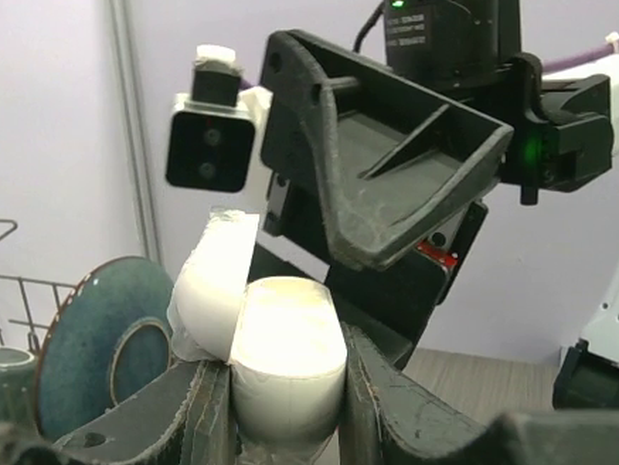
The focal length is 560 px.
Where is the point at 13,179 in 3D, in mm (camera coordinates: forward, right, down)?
(771, -413, -74)

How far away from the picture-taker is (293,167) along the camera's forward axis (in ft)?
0.79

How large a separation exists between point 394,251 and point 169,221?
2.996ft

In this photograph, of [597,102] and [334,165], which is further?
[597,102]

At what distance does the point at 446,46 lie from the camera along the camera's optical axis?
26.3 cm

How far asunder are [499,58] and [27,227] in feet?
2.37

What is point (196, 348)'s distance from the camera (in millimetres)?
108

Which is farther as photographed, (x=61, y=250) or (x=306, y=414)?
(x=61, y=250)

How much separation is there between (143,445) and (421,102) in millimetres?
157

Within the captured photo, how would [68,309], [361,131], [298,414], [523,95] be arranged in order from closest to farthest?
[298,414]
[361,131]
[523,95]
[68,309]

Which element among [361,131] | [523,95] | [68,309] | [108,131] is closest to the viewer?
[361,131]

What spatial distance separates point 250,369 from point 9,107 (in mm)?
796

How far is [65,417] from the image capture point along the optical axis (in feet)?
1.48

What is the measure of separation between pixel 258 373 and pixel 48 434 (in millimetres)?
423

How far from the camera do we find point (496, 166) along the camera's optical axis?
0.591 ft

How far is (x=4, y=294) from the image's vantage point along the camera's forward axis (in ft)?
2.49

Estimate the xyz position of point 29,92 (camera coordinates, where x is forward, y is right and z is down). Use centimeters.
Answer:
(79.1, -39.8, -19.7)

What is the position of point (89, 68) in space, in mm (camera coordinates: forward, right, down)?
(891, -349, -259)

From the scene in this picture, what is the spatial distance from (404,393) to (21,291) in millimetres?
787

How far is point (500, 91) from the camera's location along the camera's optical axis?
0.30 metres

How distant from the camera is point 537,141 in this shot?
0.960 ft

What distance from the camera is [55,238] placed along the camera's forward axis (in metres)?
0.84

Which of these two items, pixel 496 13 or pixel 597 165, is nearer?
pixel 496 13
